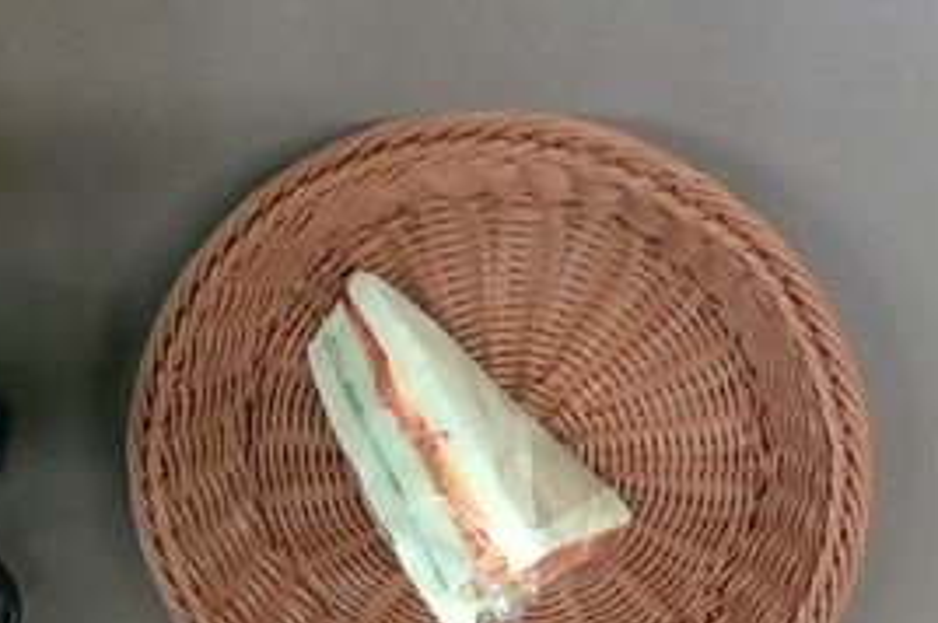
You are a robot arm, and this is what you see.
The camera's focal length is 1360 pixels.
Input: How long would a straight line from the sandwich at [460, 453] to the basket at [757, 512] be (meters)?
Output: 0.153 meters
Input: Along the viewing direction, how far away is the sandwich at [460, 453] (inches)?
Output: 19.1 inches
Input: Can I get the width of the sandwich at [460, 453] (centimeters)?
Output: 6.9 centimeters
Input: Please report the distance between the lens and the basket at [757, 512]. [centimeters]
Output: 57.6 centimeters
